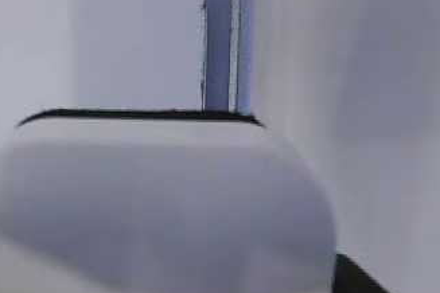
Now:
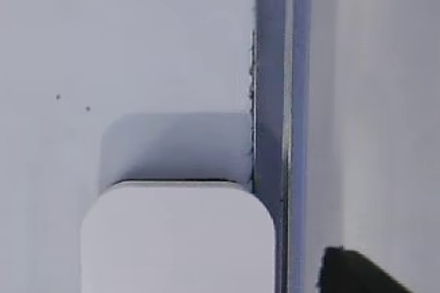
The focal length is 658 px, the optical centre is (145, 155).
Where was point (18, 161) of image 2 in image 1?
out of view
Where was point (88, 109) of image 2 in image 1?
out of view
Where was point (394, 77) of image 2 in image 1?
out of view
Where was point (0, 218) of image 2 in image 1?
out of view
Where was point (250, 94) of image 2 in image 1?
out of view
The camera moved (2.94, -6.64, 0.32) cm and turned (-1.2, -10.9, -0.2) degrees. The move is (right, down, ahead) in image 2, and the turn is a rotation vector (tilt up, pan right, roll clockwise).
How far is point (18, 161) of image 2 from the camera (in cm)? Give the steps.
Match in image 1: out of view, so can't triangulate
Depth ≈ 23.9 cm
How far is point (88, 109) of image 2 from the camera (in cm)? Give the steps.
Match in image 1: out of view, so can't triangulate
Depth ≈ 23.2 cm
